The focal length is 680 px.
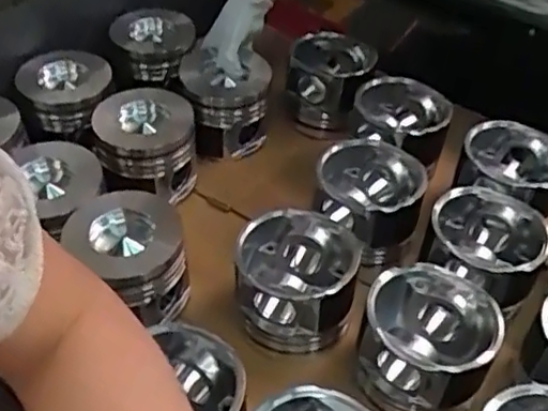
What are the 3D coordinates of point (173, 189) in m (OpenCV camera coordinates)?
(-0.117, -0.018, 0.795)

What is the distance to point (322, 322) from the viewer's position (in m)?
0.615

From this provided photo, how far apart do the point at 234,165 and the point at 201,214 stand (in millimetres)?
134

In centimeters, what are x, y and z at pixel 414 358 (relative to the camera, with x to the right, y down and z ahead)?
(11.1, 12.0, 54.2)

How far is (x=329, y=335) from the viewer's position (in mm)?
647

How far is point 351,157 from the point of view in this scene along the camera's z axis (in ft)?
2.504

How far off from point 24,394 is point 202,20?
689mm

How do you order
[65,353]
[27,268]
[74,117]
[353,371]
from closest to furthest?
[27,268], [65,353], [353,371], [74,117]

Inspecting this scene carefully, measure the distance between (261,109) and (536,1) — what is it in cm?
40.2

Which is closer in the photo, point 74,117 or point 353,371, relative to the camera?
point 353,371

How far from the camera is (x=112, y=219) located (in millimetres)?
650

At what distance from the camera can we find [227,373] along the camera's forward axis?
1.796 ft

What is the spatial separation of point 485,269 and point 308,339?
177mm

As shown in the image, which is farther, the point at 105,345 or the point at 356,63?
the point at 356,63

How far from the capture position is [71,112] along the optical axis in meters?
0.813

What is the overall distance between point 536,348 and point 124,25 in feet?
2.059

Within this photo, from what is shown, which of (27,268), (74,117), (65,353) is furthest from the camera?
(74,117)

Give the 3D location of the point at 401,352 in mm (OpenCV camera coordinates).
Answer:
(102, 118, 549)

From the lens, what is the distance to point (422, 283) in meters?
0.618

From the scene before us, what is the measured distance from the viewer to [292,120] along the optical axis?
91.6 cm

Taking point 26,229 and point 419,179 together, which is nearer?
point 26,229

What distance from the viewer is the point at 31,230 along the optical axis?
0.313 metres

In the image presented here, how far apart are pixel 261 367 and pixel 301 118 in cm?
36.7
